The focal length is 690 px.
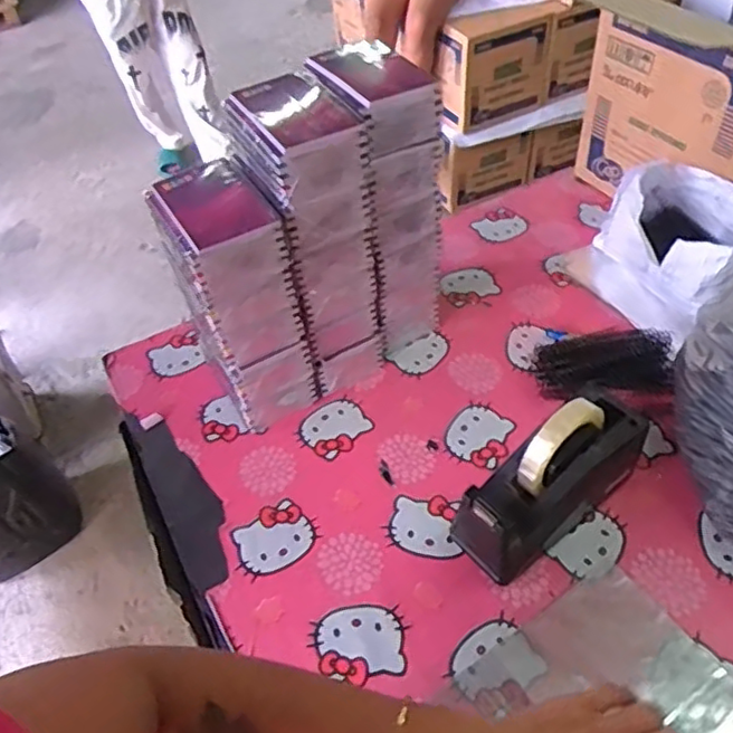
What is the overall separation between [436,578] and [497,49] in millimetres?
1967

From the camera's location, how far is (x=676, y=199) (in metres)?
0.98

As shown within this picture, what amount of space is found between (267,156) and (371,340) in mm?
310

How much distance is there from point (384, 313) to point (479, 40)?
1.65 m

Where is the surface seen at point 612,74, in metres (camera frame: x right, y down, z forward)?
(0.364, -0.432, 1.019)

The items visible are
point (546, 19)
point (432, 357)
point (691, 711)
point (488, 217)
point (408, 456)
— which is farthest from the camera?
point (546, 19)

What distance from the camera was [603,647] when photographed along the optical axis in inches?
24.85

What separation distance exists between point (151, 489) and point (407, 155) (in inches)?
18.61

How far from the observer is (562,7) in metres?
2.21

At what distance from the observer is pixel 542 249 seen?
1.04 meters

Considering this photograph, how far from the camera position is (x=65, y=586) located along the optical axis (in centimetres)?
181.7

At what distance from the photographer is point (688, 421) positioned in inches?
27.40

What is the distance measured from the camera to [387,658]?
645mm

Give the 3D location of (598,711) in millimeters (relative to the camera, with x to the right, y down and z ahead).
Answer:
(147, 219, 438)

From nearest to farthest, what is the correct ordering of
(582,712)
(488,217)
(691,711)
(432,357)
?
1. (582,712)
2. (691,711)
3. (432,357)
4. (488,217)

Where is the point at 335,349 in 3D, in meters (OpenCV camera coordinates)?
(-0.037, -0.021, 0.837)

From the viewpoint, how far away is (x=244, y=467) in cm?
80.5

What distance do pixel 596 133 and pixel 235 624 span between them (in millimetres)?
897

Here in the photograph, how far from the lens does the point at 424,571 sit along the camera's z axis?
0.70m

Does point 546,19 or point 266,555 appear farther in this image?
point 546,19

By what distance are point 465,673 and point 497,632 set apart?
0.05 meters

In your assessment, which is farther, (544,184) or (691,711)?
(544,184)
